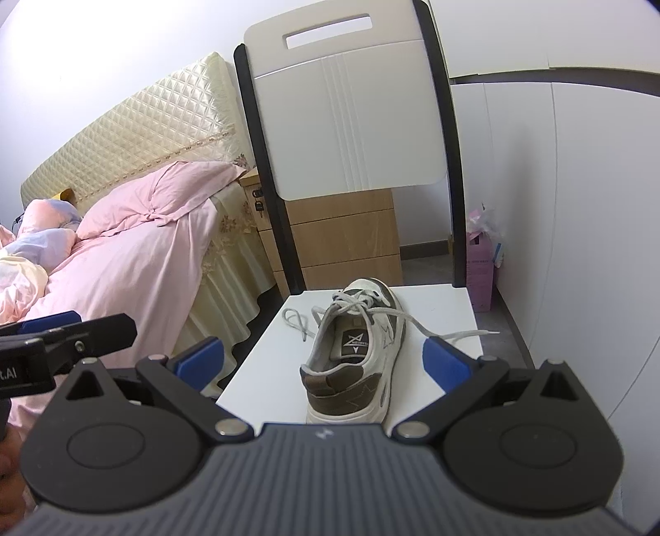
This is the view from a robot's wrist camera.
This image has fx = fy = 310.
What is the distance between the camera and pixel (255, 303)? 0.990m
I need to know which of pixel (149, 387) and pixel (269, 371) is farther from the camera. Pixel (269, 371)
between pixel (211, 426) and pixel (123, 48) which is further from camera Pixel (123, 48)
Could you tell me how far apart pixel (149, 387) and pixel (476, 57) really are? 0.964m
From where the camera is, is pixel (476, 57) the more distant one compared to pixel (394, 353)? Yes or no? Yes
